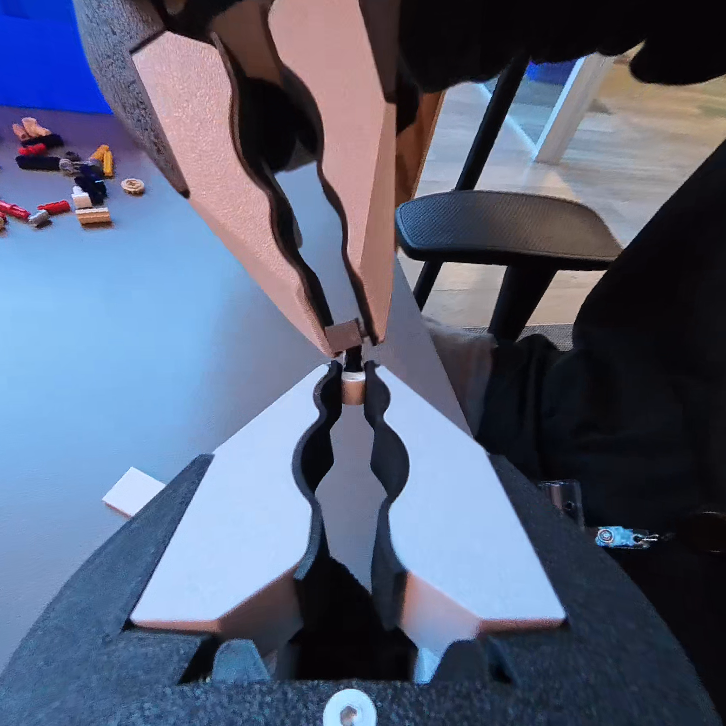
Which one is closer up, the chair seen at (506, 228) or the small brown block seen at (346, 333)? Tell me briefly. The small brown block, by the look of it.
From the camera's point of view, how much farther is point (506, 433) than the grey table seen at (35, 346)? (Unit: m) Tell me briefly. Around 0.152 meters deeper.
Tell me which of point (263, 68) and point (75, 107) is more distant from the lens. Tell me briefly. That would be point (75, 107).
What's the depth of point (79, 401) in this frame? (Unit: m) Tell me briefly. Maybe 0.183 meters.
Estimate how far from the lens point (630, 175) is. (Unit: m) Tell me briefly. The depth is 2.321 meters.
